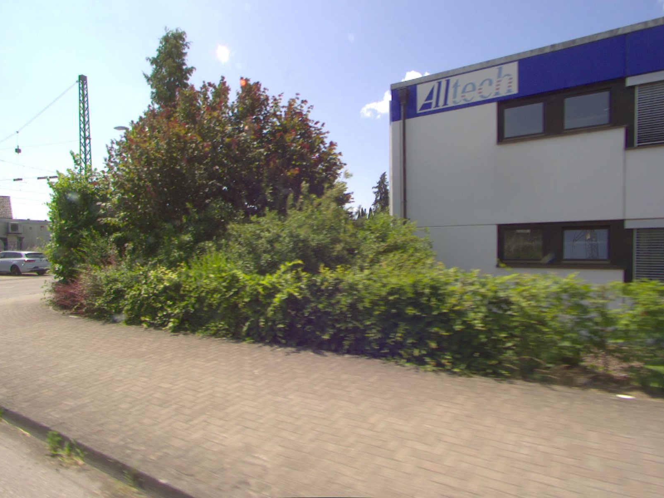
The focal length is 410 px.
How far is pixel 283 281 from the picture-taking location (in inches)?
249

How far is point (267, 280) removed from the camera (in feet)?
19.7

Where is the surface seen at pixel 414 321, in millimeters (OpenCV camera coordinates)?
(961, 813, 4739)

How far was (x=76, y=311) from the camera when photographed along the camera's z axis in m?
9.42

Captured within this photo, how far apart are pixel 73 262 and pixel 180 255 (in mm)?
4986

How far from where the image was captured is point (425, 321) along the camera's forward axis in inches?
184

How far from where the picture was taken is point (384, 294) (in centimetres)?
504

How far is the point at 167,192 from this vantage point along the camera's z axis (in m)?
8.62

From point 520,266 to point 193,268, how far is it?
7.54 m

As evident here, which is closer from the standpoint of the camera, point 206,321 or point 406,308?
point 406,308

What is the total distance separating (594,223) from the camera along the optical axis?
30.2 ft

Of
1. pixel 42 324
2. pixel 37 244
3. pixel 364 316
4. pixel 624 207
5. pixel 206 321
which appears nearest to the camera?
pixel 364 316

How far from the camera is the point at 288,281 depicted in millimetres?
6232

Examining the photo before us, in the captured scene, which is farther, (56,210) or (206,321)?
(56,210)

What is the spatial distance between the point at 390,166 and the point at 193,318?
7.20 metres

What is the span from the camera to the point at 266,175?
320 inches

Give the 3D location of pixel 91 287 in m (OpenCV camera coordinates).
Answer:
(-4.80, 0.74, 8.03)

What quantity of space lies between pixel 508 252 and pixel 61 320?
10223 millimetres

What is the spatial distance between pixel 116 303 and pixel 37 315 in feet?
9.64

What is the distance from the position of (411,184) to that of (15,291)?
16280 mm

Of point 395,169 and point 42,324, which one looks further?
point 395,169

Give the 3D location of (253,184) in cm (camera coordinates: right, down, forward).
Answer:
(-170, -135, 886)

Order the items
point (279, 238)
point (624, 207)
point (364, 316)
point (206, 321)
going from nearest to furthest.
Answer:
1. point (364, 316)
2. point (206, 321)
3. point (279, 238)
4. point (624, 207)
